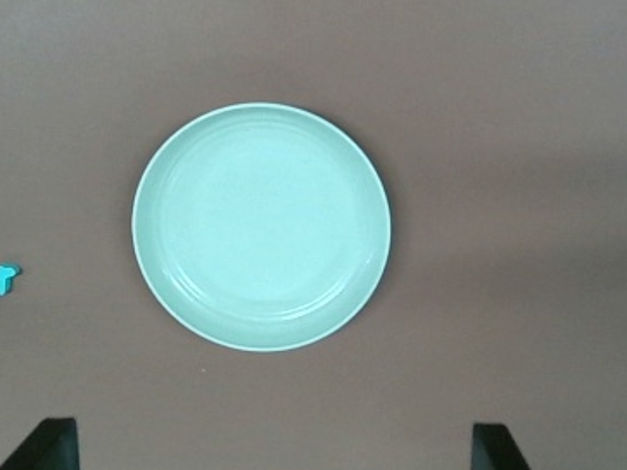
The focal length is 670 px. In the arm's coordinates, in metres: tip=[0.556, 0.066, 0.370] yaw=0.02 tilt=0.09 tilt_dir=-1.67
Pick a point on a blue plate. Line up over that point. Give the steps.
Blue plate: pixel (261, 213)
Spot straight below the gripper: (311, 176)
Gap right in the image ~ -0.041 m
Gap up in the image ~ -0.029 m
Image right, in the arm's axes = (cos(yaw), sin(yaw)) = (cos(0.02), sin(0.02)) = (1.000, 0.020)
Image up, in the arm's axes = (-sin(yaw), cos(yaw)) = (-0.020, 1.000)
Move = gap right * image right + gap up * image up = -0.041 * (1.000, 0.020) + (-0.029) * (-0.020, 1.000) = (-0.040, -0.030) m
Target = tip + move = (0.556, 0.066) + (-0.040, -0.030) = (0.516, 0.036) m
Distance to move = sqrt((-0.040)**2 + (-0.030)**2) = 0.050 m
Already lined up (within 0.02 m)? 0.050 >= 0.02, so no
